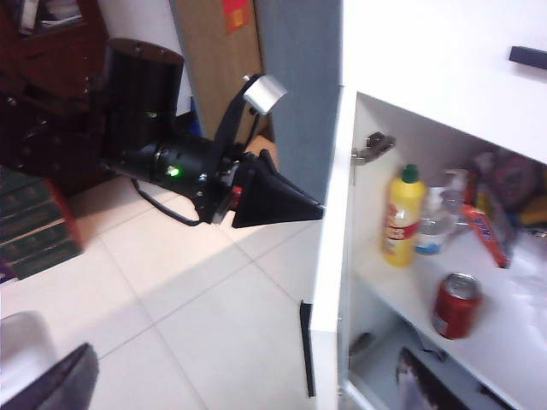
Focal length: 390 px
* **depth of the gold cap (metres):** No gold cap in this image
* **the spot at pixel (381, 75) vs the yellow bottle farther:** yellow bottle
